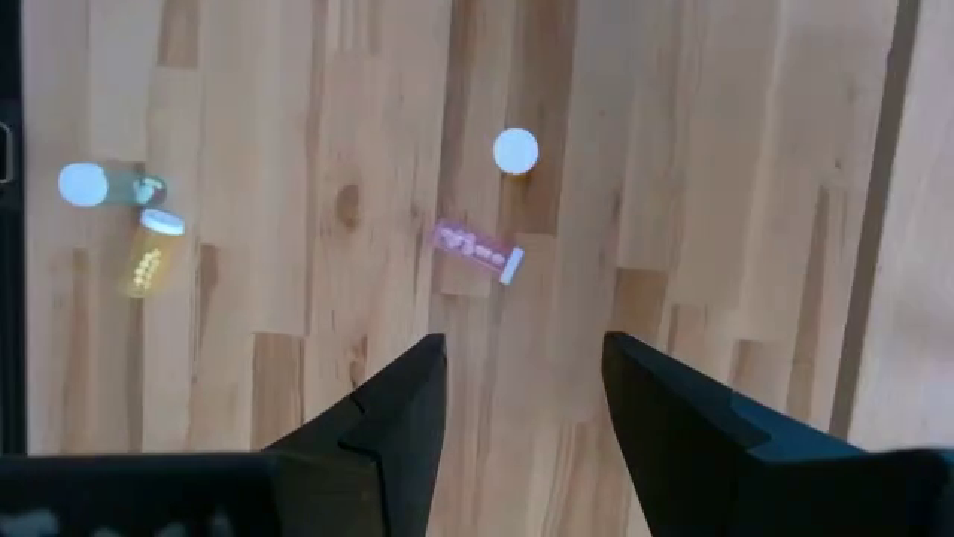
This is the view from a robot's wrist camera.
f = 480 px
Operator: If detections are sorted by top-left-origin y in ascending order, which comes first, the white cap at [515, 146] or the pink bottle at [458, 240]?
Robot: the white cap
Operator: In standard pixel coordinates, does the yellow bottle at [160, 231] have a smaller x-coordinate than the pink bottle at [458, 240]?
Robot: yes
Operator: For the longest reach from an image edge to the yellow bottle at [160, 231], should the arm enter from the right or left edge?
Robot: right
